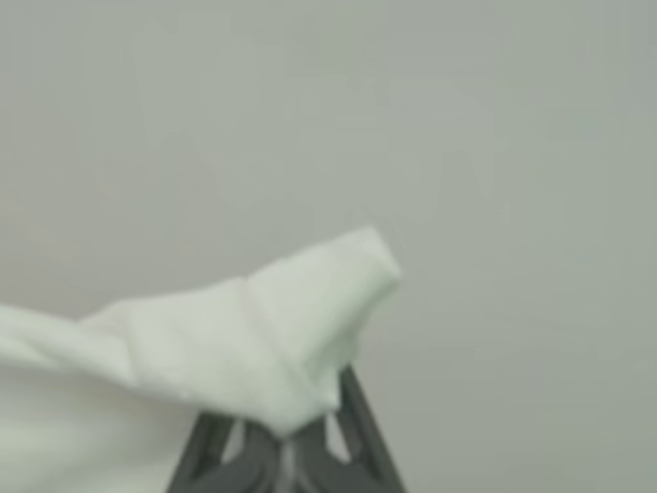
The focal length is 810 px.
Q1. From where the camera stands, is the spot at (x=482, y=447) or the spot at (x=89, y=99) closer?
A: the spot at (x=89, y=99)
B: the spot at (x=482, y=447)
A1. A

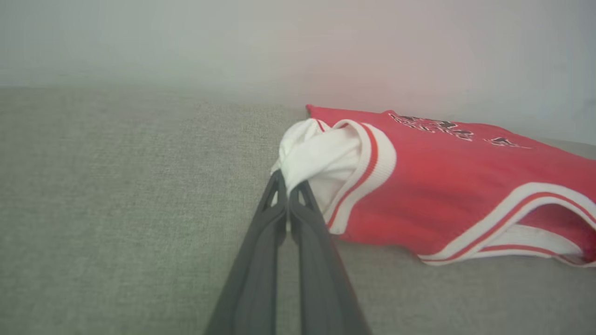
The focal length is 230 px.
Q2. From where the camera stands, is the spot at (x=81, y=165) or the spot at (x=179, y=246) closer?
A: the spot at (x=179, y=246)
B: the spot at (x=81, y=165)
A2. A

